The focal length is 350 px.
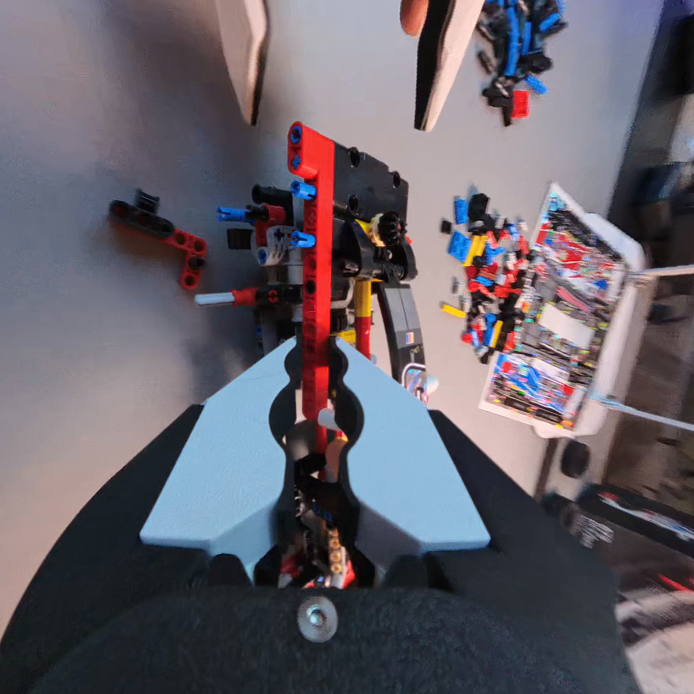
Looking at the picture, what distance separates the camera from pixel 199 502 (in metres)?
0.066

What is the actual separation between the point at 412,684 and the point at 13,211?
0.182 meters

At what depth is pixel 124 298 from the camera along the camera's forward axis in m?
0.149

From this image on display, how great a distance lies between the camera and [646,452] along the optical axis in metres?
2.839

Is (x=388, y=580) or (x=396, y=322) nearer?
(x=388, y=580)

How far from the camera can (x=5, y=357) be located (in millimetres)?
127

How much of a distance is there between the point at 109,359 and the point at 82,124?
0.092 m

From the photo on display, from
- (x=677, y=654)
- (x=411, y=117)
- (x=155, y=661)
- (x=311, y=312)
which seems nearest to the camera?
(x=155, y=661)

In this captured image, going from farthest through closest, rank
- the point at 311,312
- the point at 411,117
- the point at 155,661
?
1. the point at 411,117
2. the point at 311,312
3. the point at 155,661

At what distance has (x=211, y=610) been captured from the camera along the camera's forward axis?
46 mm

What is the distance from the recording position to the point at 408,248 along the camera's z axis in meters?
0.163

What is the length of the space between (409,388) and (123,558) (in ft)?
0.399

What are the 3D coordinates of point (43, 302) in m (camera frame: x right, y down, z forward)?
(-0.122, -0.018, 0.133)

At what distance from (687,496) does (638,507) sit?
348.7 centimetres

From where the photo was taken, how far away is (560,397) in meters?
0.378

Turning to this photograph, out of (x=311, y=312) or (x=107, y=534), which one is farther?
(x=311, y=312)

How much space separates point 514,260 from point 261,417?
28.1 centimetres

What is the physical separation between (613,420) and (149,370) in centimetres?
56.8

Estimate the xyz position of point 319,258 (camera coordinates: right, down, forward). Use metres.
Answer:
(-0.011, -0.032, 0.131)

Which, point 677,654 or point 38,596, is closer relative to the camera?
point 38,596

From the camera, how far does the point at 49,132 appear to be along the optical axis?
0.424ft

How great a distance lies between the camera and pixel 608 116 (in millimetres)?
369

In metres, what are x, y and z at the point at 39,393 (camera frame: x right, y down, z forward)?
(-0.128, 0.020, 0.134)
